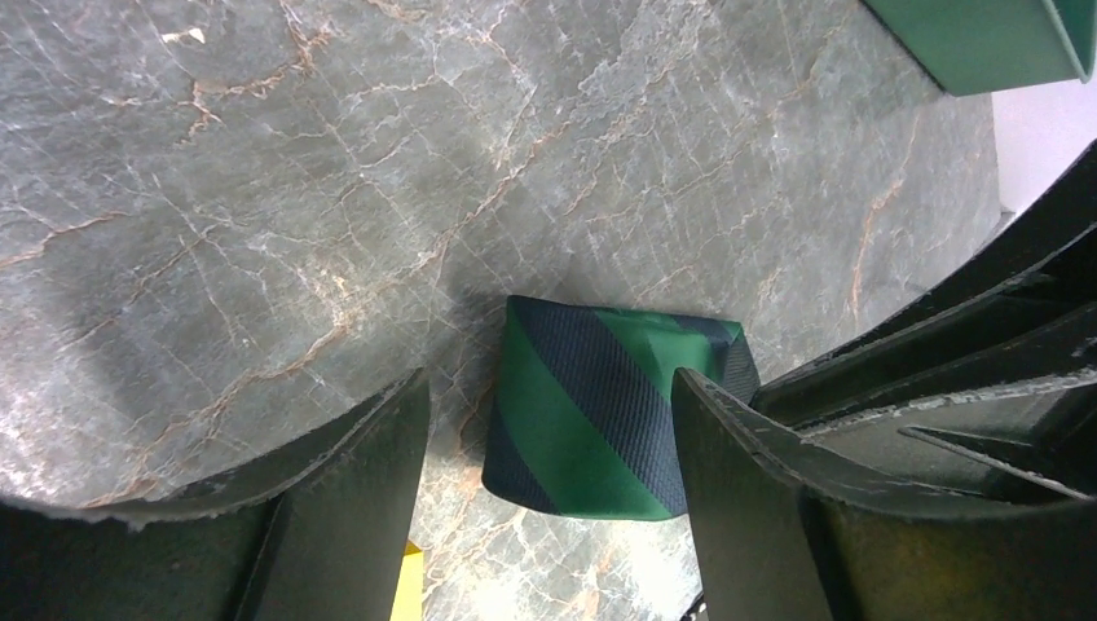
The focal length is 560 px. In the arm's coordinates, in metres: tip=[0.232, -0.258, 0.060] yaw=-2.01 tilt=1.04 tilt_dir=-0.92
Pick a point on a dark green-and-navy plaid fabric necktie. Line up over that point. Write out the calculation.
Dark green-and-navy plaid fabric necktie: at (581, 462)
Spot straight below the gripper: (505, 374)
Offset right in the image ~ 0.011 m
Offset up in the image ~ -0.024 m
Image right, in the arm's axes = (cos(yaw), sin(yaw)) = (cos(-2.01), sin(-2.01)) = (-0.425, -0.905)
Image up, in the arm's axes = (-sin(yaw), cos(yaw)) = (0.905, -0.425)
Move = offset right * image right + offset up * image up = 0.011 * (-0.425, -0.905) + (-0.024) * (0.905, -0.425) = (-0.026, 0.000) m
Goal = tip + move = (0.232, -0.258) + (-0.026, 0.000) = (0.206, -0.258) m
Distance to move = sqrt((-0.026)**2 + 0.000**2) = 0.026 m
Lined up before the move (within 0.02 m)? 0.026 >= 0.02, so no
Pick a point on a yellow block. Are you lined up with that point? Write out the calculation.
Yellow block: at (413, 594)
Spot straight below the gripper: (505, 374)
Offset right in the image ~ -0.023 m
Offset up in the image ~ -0.066 m
Image right, in the arm's axes = (cos(yaw), sin(yaw)) = (cos(-2.01), sin(-2.01)) = (-0.425, -0.905)
Image up, in the arm's axes = (-sin(yaw), cos(yaw)) = (0.905, -0.425)
Move = offset right * image right + offset up * image up = -0.023 * (-0.425, -0.905) + (-0.066) * (0.905, -0.425) = (-0.050, 0.049) m
Goal = tip + move = (0.232, -0.258) + (-0.050, 0.049) = (0.182, -0.209) m
Distance to move = sqrt((-0.050)**2 + 0.049**2) = 0.070 m
Lined up (within 0.02 m)? 0.070 >= 0.02, so no
